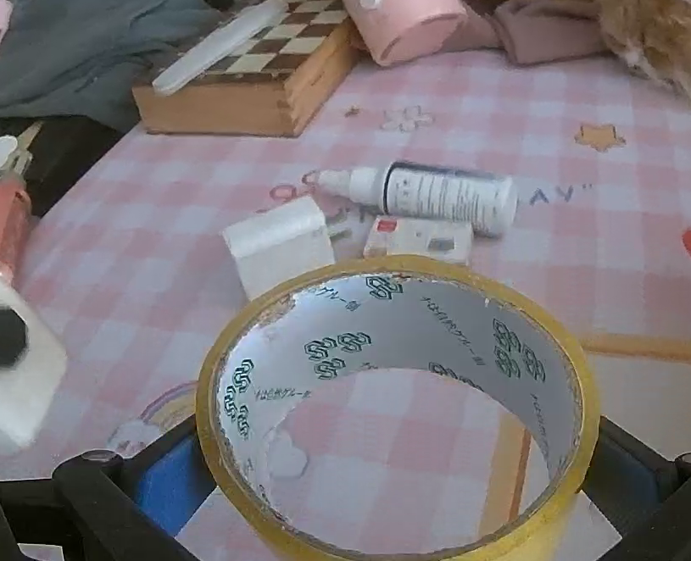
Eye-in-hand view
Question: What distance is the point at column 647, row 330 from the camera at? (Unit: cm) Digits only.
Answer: 28.0

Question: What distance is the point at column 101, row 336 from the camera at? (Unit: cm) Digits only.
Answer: 34.2

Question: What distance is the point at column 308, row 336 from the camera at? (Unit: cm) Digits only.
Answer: 14.3

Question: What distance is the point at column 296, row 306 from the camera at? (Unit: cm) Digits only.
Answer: 13.9

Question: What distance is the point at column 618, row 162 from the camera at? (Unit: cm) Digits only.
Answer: 38.0

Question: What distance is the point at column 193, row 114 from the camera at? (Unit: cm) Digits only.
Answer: 47.7

